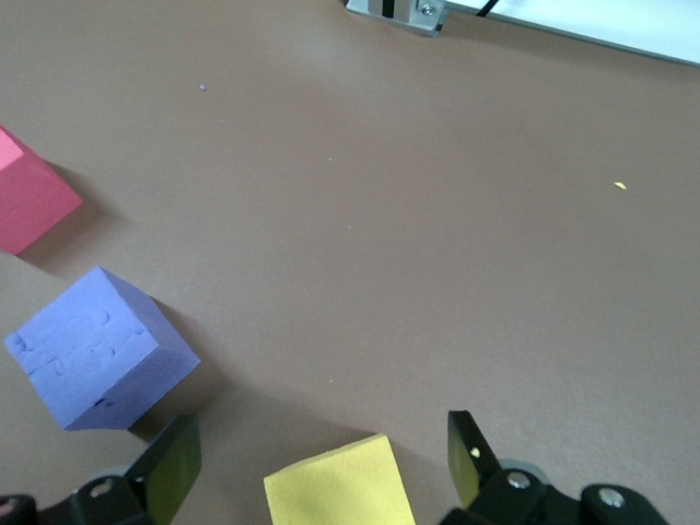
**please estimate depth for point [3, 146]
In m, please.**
0.254 m

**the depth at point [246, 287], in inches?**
11.2 in

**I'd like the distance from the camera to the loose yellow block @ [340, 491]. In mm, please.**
188 mm

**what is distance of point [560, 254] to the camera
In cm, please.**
28.7 cm

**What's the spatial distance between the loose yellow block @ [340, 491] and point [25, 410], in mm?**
211 mm

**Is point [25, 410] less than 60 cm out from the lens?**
yes

